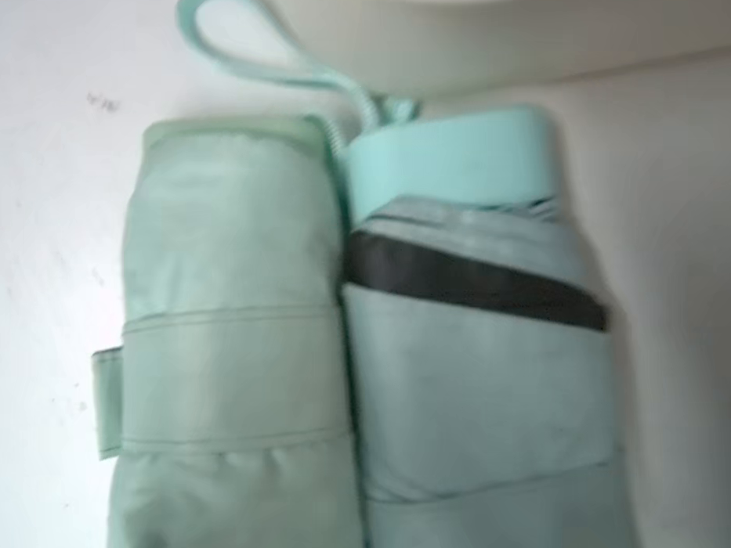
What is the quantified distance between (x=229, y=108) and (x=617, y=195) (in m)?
0.12

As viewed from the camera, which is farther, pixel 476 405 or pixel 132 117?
pixel 132 117

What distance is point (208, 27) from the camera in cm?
16.8

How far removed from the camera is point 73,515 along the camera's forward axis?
16.1 centimetres

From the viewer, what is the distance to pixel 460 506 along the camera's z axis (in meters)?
0.14

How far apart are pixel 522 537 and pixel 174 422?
90mm

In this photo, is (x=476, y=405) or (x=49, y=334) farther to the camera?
(x=49, y=334)

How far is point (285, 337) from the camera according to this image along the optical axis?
0.421 feet

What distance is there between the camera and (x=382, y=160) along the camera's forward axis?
144mm

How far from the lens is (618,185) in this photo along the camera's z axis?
6.92 inches

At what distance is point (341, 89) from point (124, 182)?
0.07 metres

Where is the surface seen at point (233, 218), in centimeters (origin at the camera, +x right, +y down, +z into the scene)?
(-3.4, -1.3, 13.0)

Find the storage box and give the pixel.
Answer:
[569,13]

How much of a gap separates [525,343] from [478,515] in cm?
4.2

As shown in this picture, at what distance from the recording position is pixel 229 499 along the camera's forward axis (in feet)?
0.38

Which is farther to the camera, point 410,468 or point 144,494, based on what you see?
point 410,468

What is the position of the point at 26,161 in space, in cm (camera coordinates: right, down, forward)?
(-11.5, -3.6, 16.3)

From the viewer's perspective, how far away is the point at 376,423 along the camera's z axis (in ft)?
0.46
